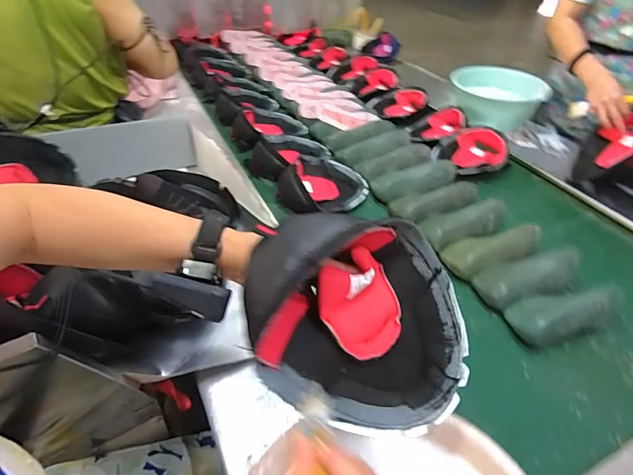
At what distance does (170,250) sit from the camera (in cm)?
38.0

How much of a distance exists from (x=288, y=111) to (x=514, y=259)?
0.90 m

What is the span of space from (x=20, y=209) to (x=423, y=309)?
14.90 inches

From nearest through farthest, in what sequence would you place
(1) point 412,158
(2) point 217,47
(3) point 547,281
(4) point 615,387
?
(4) point 615,387
(3) point 547,281
(1) point 412,158
(2) point 217,47

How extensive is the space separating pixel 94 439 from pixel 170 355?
5.71 inches

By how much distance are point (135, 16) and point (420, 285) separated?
3.155ft

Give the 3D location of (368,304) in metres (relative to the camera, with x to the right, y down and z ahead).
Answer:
(0.050, 0.064, 0.381)

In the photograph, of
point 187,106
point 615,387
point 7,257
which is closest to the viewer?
point 7,257

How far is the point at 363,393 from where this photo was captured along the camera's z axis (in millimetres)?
364

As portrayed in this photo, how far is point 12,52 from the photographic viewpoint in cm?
84.8

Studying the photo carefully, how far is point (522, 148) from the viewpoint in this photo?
4.214 feet

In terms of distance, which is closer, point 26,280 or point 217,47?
point 26,280

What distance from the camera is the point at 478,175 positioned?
1.12 m

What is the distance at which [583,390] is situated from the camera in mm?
658

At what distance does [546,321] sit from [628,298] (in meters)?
0.26

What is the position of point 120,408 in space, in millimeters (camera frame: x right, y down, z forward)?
(-291, 255, 593)

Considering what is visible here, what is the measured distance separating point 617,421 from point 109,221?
761 mm

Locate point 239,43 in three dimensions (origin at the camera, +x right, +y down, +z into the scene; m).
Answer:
(-0.386, -0.966, 1.984)

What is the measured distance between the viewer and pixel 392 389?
1.230 feet

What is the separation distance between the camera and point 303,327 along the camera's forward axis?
1.190ft

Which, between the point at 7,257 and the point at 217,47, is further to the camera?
the point at 217,47

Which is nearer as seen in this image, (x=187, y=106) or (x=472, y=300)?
(x=472, y=300)

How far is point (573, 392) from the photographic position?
0.66m
